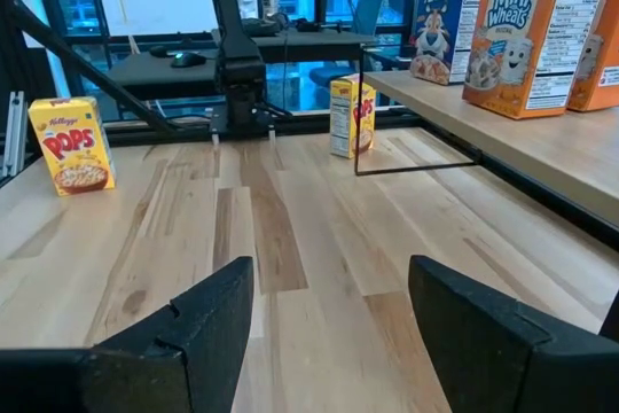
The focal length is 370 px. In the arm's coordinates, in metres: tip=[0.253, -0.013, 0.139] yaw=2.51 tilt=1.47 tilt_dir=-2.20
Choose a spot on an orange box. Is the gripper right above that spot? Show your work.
Orange box: at (612, 80)
Where the gripper would land: below the image
Error right in the image ≈ 0.229 m
Error up in the image ≈ 0.206 m
Image right, in the arm's axes = (cos(yaw), sin(yaw)) = (cos(2.51), sin(2.51)) = (-0.807, 0.590)
Image up, in the arm's axes = (-sin(yaw), cos(yaw)) = (-0.590, -0.807)
Move = error right × image right + error up × image up = 0.229 × (-0.807, 0.590) + 0.206 × (-0.590, -0.807) = (-0.306, -0.031) m
Target = tip + move = (0.253, -0.013) + (-0.306, -0.031) = (-0.053, -0.044) m
Distance to move = √((-0.306)² + (-0.031)²) = 0.308 m
Lined up (within 0.02 m)? 0.308 ≥ 0.02, so no
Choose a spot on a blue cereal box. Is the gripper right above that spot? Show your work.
Blue cereal box: at (445, 18)
Where the gripper would land: below the image
Error right in the image ≈ 0.139 m
Error up in the image ≈ 0.338 m
Image right, in the arm's axes = (cos(yaw), sin(yaw)) = (cos(2.51), sin(2.51)) = (-0.807, 0.590)
Image up, in the arm's axes = (-sin(yaw), cos(yaw)) = (-0.590, -0.807)
Move = error right × image right + error up × image up = 0.139 × (-0.807, 0.590) + 0.338 × (-0.590, -0.807) = (-0.312, -0.191) m
Target = tip + move = (0.253, -0.013) + (-0.312, -0.191) = (-0.059, -0.204) m
Distance to move = √((-0.312)² + (-0.191)²) = 0.366 m
Lined up (within 0.02 m)? 0.366 ≥ 0.02, so no
